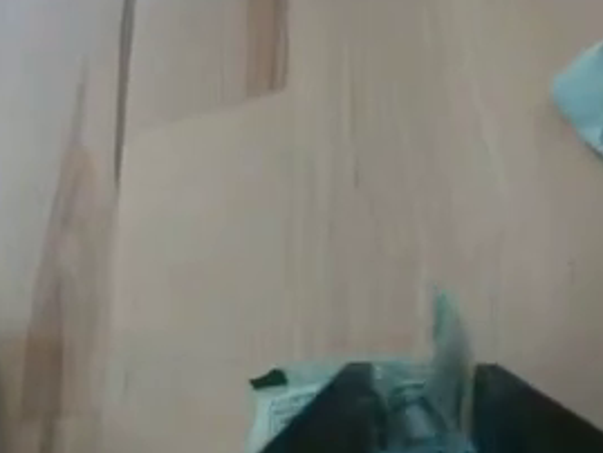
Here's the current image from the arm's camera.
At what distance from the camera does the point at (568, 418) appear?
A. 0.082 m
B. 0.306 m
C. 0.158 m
A
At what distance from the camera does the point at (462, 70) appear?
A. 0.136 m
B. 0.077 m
A
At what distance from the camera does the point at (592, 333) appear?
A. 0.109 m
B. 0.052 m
A
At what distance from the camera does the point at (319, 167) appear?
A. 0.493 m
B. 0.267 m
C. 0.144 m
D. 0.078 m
C
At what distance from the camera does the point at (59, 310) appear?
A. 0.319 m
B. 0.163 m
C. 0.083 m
B
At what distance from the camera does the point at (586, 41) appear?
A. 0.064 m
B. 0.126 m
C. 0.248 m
B
